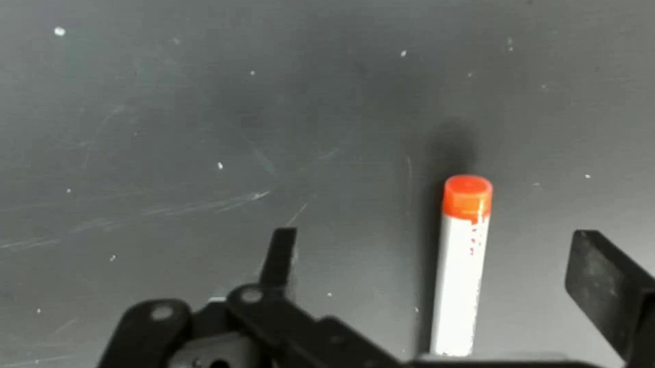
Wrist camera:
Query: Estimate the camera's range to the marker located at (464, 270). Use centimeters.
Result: About 18.0 cm.
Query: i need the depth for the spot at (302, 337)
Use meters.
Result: I'd estimate 0.093 m.
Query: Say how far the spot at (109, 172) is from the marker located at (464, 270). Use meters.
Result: Close to 0.126 m.
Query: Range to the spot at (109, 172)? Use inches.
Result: Roughly 6.6 in.
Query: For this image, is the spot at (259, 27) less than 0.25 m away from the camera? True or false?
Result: True.
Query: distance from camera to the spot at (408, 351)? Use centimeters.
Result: Maybe 22.0 cm.
